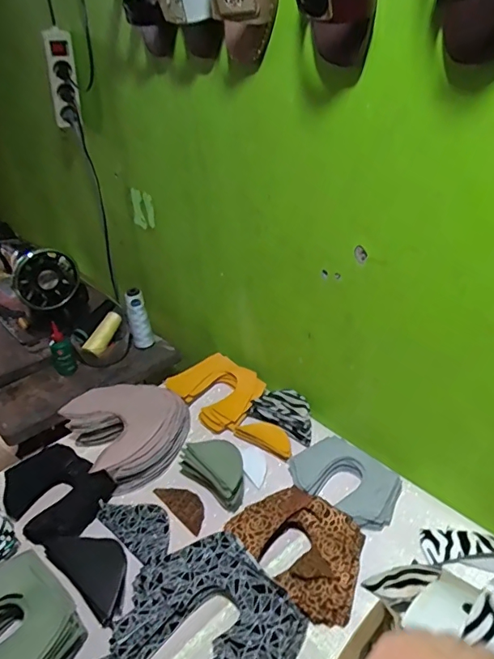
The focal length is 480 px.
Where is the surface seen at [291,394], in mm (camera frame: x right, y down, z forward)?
(79, 115, 848)

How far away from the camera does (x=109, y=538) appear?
0.682 meters

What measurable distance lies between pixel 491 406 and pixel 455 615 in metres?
0.243

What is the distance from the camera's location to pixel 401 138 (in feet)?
1.722

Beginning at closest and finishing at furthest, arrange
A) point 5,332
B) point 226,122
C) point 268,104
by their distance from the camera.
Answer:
1. point 268,104
2. point 226,122
3. point 5,332

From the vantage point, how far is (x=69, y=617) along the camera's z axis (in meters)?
0.546

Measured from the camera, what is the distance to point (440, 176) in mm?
509

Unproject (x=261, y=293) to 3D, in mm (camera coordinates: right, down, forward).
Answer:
(27, -64, 851)

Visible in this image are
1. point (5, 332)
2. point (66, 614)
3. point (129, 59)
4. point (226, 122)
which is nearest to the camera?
point (66, 614)

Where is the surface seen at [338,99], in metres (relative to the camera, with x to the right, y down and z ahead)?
(0.105, -0.263, 0.551)

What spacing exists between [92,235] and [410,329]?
38.33 inches

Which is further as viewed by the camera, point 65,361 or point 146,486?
point 65,361

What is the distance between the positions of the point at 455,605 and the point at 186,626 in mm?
308

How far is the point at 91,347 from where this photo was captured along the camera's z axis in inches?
40.80

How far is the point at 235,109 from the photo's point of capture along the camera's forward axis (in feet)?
2.285

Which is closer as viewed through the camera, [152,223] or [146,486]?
[146,486]

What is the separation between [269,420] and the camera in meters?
0.838

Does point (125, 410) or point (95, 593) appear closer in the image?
point (95, 593)

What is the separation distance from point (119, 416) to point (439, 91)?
0.662 meters

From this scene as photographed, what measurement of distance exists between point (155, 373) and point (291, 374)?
0.327 meters

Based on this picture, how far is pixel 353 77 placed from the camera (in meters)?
0.528

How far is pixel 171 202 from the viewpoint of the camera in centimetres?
95.9

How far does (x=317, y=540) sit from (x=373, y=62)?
574 millimetres
